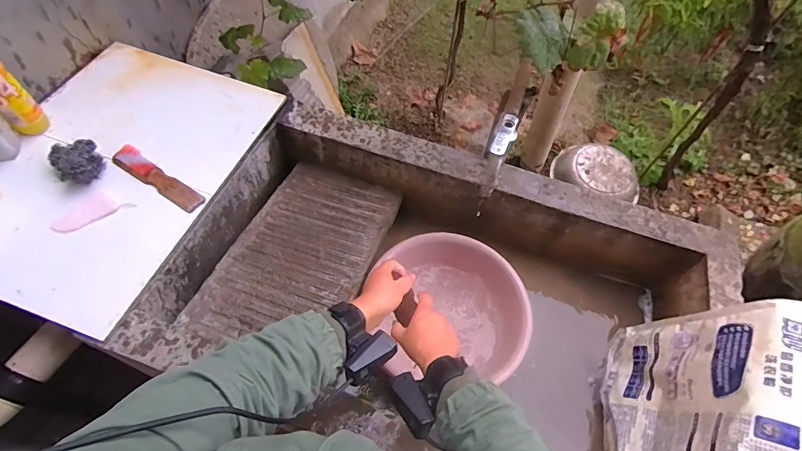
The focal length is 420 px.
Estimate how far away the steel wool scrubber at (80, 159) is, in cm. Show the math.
Edge pixels: (49, 161), (105, 161)
True size ~ 10.5 cm
Size in the image = 105 - 49 = 56 px
Depth = focal length * true size / size in the image = 420 * 10.5 / 56 = 78.8 cm
